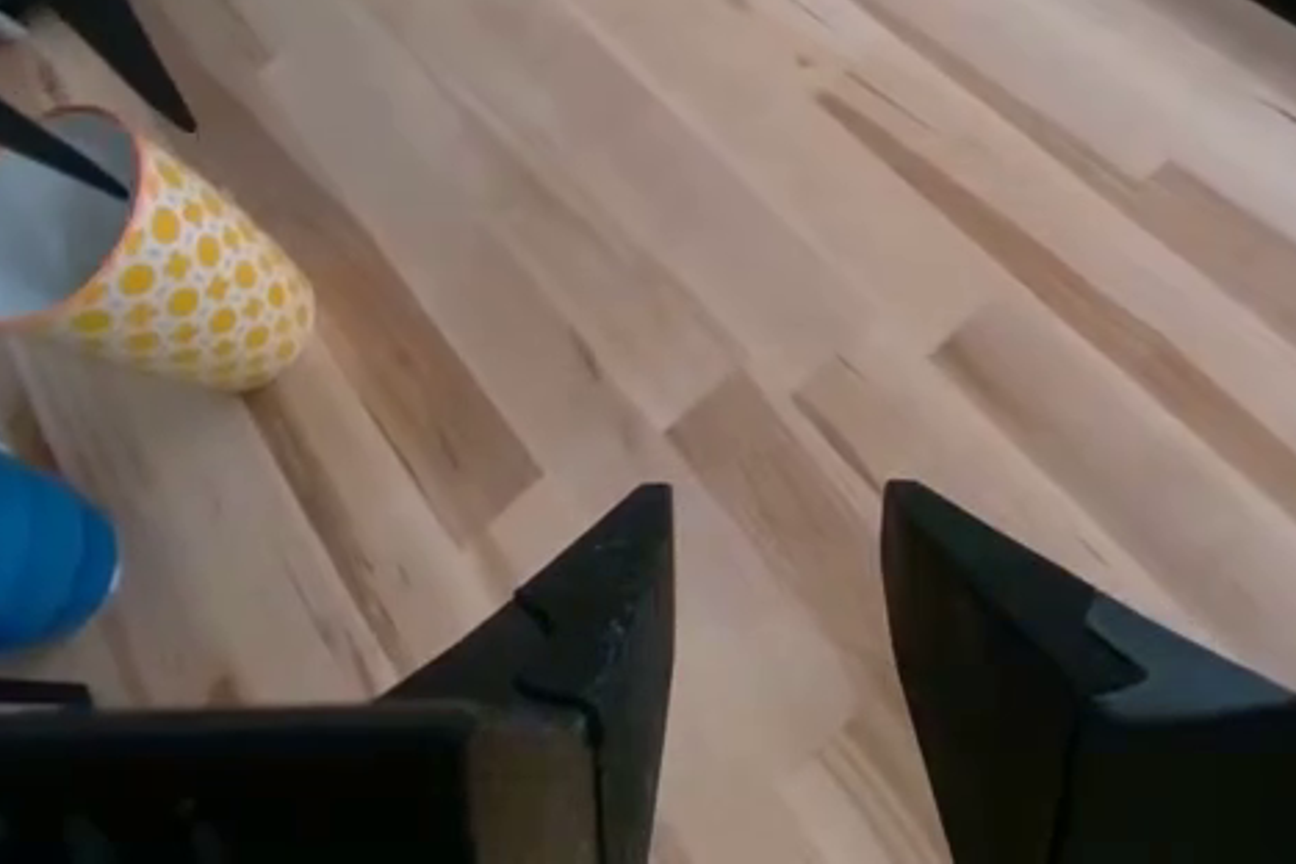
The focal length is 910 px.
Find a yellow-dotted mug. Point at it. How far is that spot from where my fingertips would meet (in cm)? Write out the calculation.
Where the fingertips would meet: at (788, 521), depth ≈ 10.9 cm
Yellow-dotted mug: at (134, 256), depth ≈ 29.7 cm
Forward = object depth − fingertip depth = 29.7 − 10.9 = 18.8 cm
Right of the fingertips ≈ -19.9 cm
Down from the fingertips ≈ -5.6 cm
Straight-line distance = √(forward² + right² + down²) = √(18.8² + (-19.9)² + (-5.6)²) = 27.9 cm
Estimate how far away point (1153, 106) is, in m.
0.332
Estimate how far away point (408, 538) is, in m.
0.350
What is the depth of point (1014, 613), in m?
0.073
